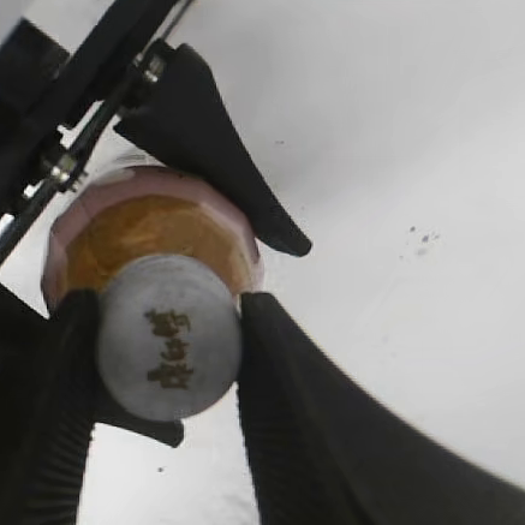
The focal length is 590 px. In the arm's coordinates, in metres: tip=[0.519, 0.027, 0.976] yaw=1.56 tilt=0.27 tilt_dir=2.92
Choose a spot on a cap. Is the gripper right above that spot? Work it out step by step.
Cap: pixel (168, 335)
Where the gripper would land: (171, 338)
Gap right in the picture: about -0.002 m
Gap up in the picture: about 0.006 m
Picture right, in the arm's axes = (cos(yaw), sin(yaw)) = (cos(1.56), sin(1.56)) = (0.011, 1.000)
Picture up, in the arm's axes = (-sin(yaw), cos(yaw)) = (-1.000, 0.011)
Move = gap right * picture right + gap up * picture up = -0.002 * (0.011, 1.000) + 0.006 * (-1.000, 0.011) = (-0.006, -0.002) m
Goal = tip + move = (0.519, 0.027) + (-0.006, -0.002) = (0.513, 0.025) m
Distance to move = sqrt((-0.006)^2 + (-0.002)^2) = 0.006 m
Lined up (within 0.02 m)? 0.006 < 0.02, so yes
